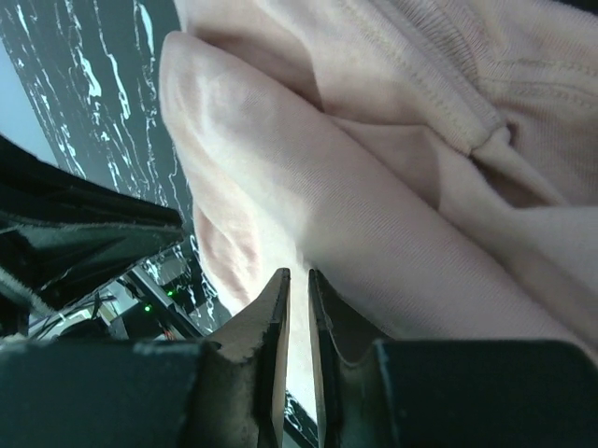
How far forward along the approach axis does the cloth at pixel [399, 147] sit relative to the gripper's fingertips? 1.5 centimetres along the approach axis.
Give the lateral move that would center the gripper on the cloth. My estimate is 3.3 centimetres right.
